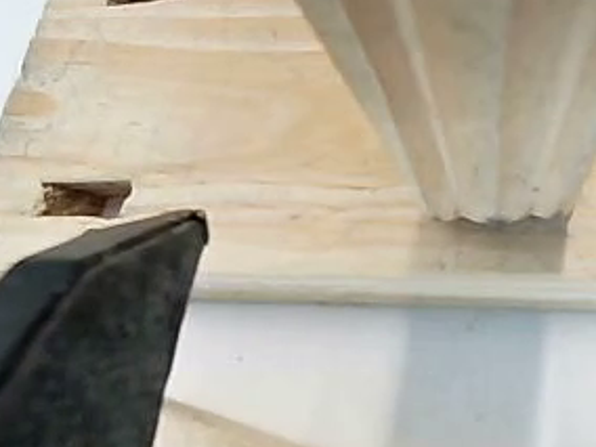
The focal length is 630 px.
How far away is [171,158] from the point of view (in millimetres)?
203

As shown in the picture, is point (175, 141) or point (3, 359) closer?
point (3, 359)

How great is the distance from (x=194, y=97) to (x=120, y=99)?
0.029 m

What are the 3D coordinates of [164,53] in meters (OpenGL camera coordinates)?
(-0.045, 0.058, -0.221)

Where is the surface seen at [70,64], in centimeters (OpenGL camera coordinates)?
(-8.1, 5.8, -24.0)

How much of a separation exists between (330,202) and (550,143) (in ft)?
0.279

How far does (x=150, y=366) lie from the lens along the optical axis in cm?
8.7

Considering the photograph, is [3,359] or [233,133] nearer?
[3,359]

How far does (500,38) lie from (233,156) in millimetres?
133

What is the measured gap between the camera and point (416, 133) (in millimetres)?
98

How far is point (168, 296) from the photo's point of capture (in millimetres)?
92

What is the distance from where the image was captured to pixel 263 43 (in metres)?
0.203

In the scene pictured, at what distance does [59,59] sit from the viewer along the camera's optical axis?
243 mm

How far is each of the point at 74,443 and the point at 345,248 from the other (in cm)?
10.4

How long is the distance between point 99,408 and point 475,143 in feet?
0.204

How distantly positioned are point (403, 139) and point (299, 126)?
0.088m

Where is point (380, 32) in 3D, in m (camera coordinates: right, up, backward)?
(0.010, 0.023, -0.074)

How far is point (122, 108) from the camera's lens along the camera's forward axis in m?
0.220

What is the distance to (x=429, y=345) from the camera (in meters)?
0.176

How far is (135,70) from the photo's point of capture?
0.736 feet
